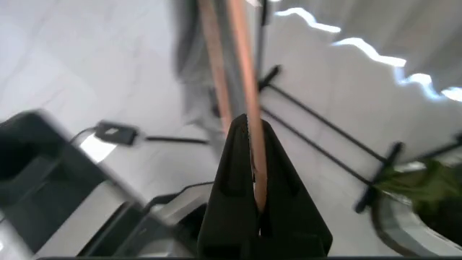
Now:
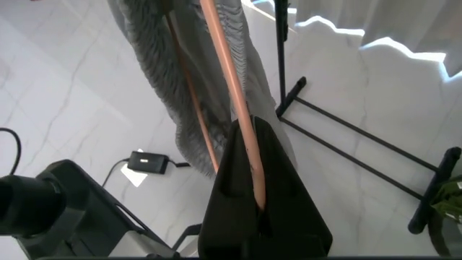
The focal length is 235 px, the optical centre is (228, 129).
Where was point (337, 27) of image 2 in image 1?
[316, 21]
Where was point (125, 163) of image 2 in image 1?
[93, 131]
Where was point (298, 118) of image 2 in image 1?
[269, 104]
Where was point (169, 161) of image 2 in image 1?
[137, 134]
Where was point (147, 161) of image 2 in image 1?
[116, 131]
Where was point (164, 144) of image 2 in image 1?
[133, 116]
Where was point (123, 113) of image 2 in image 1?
[91, 81]
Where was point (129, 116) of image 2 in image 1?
[98, 85]
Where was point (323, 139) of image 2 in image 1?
[290, 125]
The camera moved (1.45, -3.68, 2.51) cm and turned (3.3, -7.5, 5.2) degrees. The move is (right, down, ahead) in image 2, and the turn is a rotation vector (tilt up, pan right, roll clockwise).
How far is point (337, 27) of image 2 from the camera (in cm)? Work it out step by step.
Match in image 1: (316, 21)
Lens distortion: small
With the camera's turn undone = (316, 21) rotated by (-3.3, 7.5, -5.2) degrees = (340, 22)
Disparity in y = 22 - 27 = -5 px, too small to triangulate
Depth ~ 135.0 cm
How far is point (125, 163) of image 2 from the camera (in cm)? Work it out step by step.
Match in image 1: (93, 131)
Lens distortion: small
With the camera's turn undone = (93, 131) rotated by (-3.3, 7.5, -5.2) degrees = (132, 154)
Disparity in y = 154 - 163 = -9 px, too small to triangulate
Depth ~ 126.5 cm
